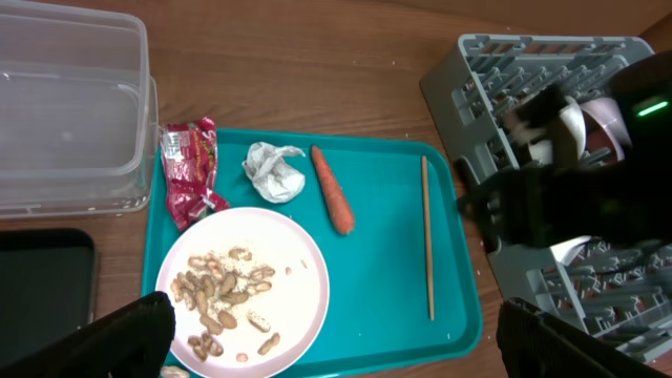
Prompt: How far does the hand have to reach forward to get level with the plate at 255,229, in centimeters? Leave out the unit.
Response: 27.6

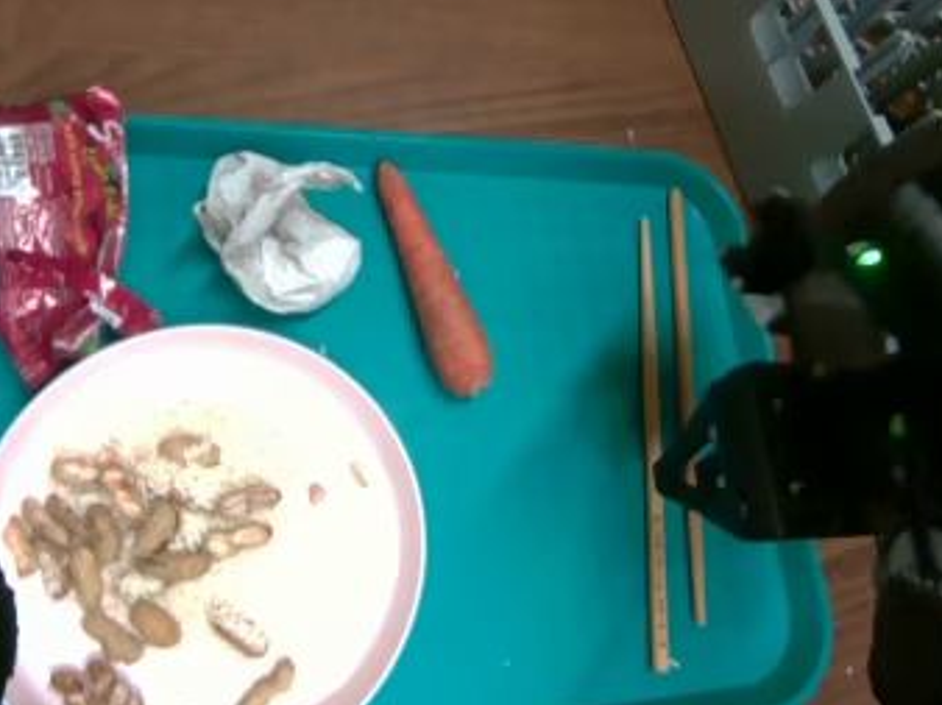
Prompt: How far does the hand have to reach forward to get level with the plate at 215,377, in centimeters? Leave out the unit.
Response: 27.4

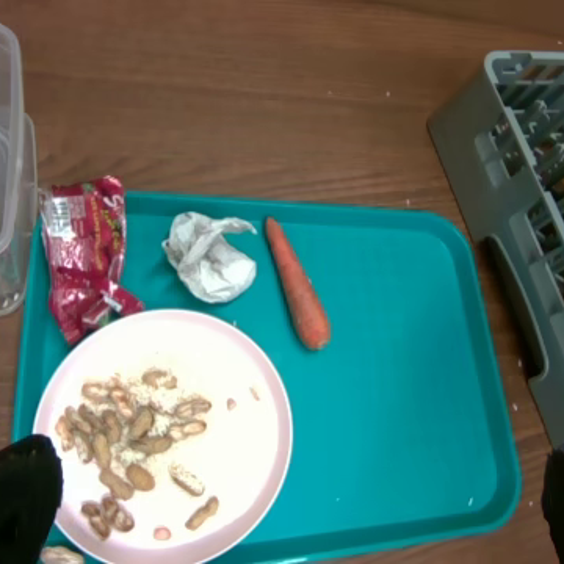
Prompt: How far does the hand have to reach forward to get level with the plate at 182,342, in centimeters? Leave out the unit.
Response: 27.6

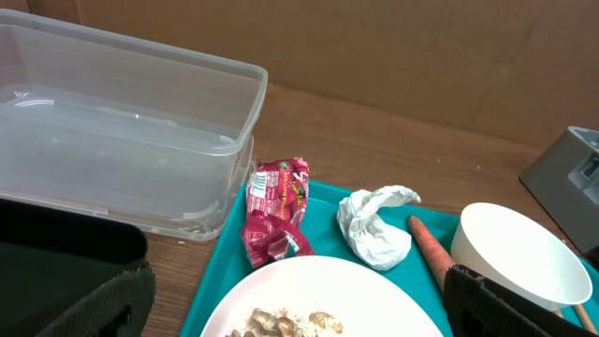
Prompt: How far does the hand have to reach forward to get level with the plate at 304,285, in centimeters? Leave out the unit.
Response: 11.1

